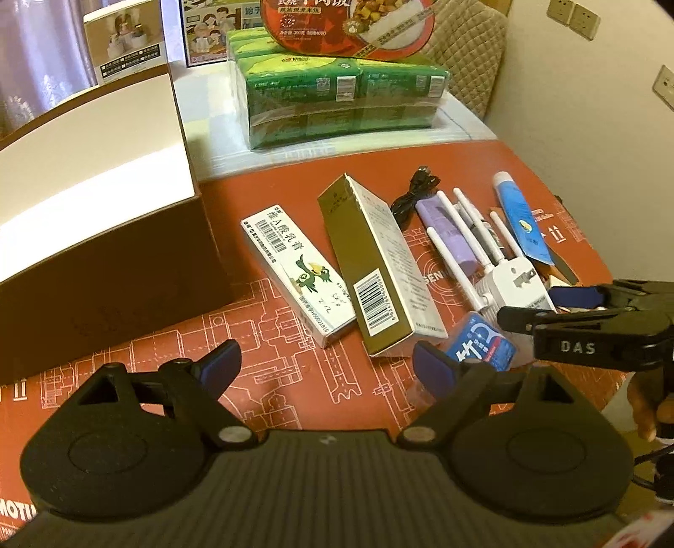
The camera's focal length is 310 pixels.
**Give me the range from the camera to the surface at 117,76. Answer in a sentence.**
In this image, the depth of the surface at 117,76 is roughly 0.373 m.

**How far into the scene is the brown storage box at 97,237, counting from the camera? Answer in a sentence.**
The camera is separated from the brown storage box at 97,237 by 0.131 m.

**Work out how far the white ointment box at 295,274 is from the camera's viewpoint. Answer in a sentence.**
The depth of the white ointment box at 295,274 is 0.239 m.

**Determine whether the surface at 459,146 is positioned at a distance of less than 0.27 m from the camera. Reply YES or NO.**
NO

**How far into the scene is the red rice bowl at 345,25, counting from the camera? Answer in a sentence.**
The scene depth at the red rice bowl at 345,25 is 0.294 m.

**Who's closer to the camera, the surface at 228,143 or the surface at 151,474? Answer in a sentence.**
Measured from the camera, the closer of the surface at 228,143 and the surface at 151,474 is the surface at 151,474.

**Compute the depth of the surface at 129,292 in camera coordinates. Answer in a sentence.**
The distance between the lens and the surface at 129,292 is 0.176 m.

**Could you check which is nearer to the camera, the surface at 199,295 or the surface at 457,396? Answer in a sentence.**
Between the surface at 199,295 and the surface at 457,396, the one that comes first in depth is the surface at 457,396.

